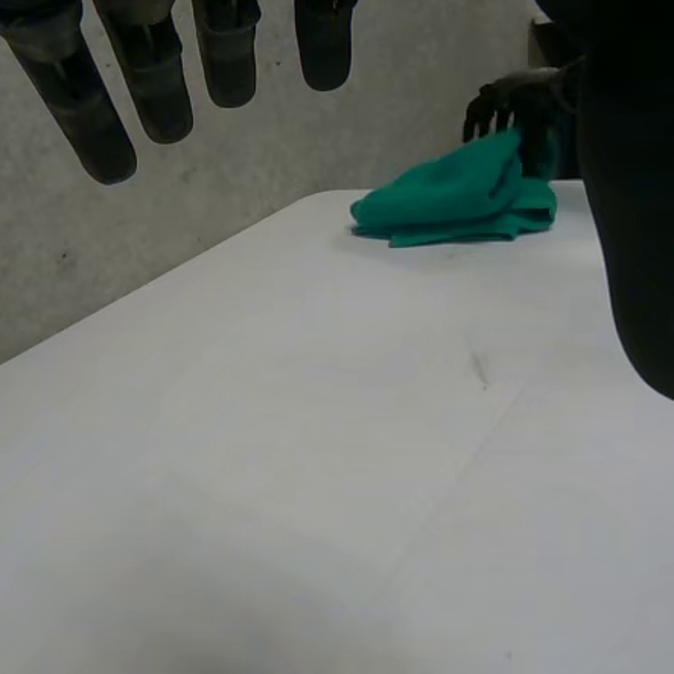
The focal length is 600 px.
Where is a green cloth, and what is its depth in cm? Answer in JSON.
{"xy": [469, 195], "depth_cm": 59.3}
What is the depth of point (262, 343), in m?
0.535
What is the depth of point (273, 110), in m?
0.921
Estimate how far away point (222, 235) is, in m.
0.874
